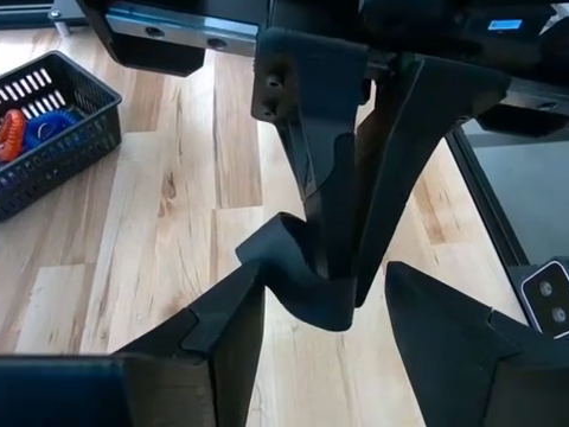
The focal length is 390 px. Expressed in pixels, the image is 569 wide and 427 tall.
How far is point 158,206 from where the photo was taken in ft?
1.085

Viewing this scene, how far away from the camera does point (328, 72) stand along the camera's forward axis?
0.346 feet

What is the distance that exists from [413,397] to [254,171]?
22.1 cm

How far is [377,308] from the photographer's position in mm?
277

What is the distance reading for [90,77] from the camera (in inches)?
13.65

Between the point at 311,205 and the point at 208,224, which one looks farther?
the point at 208,224

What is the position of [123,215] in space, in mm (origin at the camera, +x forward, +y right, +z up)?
(326, -136, -1)

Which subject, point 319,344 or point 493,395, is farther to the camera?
point 319,344

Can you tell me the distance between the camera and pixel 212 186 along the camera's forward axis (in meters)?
0.344

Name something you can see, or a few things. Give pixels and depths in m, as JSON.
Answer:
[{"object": "clip", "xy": [312, 279], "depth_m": 0.108}]

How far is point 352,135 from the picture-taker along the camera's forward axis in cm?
11.4

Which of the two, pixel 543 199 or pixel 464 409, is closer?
pixel 464 409

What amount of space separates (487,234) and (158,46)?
284 millimetres

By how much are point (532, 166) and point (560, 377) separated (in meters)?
1.725

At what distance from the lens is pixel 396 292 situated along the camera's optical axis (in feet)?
0.324

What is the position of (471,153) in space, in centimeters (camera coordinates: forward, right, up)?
(36.4, 17.9, 5.7)

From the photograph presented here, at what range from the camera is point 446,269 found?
295 millimetres

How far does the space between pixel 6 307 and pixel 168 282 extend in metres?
0.117
